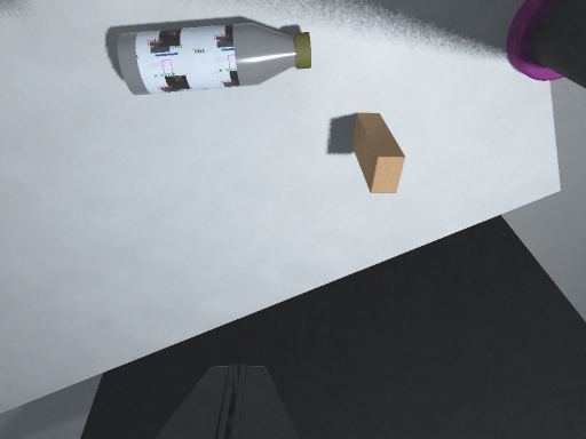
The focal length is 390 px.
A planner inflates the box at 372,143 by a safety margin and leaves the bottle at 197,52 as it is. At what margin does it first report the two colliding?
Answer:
7.8 centimeters
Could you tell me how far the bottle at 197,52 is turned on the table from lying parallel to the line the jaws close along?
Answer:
4 degrees
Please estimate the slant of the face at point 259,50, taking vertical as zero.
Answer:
60 degrees
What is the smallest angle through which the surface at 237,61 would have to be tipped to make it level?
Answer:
7 degrees
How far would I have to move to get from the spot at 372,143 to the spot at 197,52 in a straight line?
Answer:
17.2 centimeters
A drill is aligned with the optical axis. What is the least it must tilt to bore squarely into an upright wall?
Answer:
52 degrees
